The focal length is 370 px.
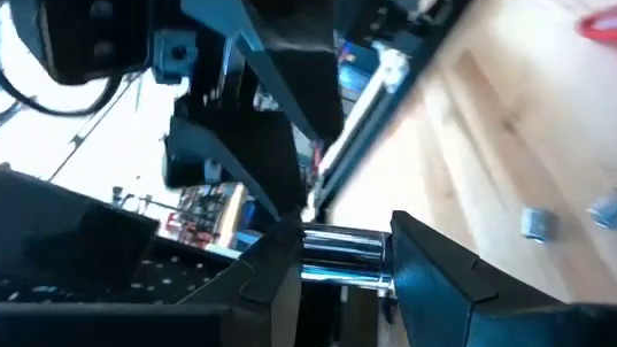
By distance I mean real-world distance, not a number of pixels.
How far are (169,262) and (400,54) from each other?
444mm

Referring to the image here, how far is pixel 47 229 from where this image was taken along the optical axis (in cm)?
31.4

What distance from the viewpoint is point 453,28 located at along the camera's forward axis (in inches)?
19.45

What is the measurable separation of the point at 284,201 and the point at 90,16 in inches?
4.23

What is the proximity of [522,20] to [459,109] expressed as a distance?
0.107 meters

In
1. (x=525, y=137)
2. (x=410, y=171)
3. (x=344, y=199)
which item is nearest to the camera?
(x=525, y=137)

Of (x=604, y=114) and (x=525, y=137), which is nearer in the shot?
(x=604, y=114)

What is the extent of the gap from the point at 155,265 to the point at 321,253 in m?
0.333

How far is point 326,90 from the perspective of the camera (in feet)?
0.394

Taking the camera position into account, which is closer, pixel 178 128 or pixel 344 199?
pixel 178 128

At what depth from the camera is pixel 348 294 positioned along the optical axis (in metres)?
0.329

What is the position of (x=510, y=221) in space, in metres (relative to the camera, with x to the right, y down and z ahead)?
(0.162, 0.038, 0.294)

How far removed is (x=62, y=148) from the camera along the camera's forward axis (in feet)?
12.395

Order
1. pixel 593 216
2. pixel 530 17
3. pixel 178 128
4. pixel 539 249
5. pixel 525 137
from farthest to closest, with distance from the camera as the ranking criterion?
pixel 530 17 → pixel 525 137 → pixel 539 249 → pixel 593 216 → pixel 178 128

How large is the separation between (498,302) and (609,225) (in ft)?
0.706

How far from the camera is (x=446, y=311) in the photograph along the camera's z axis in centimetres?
6.9

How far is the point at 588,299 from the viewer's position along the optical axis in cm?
21.8

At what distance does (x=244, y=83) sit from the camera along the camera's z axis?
185 mm

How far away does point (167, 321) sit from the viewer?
0.036 meters

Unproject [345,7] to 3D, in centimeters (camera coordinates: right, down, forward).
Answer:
(4.7, -21.2, 46.9)

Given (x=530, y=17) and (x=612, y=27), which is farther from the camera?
(x=530, y=17)

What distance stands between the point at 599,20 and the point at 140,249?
15.77 inches

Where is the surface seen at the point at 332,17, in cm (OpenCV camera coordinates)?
(0.9, -5.8, 13.7)
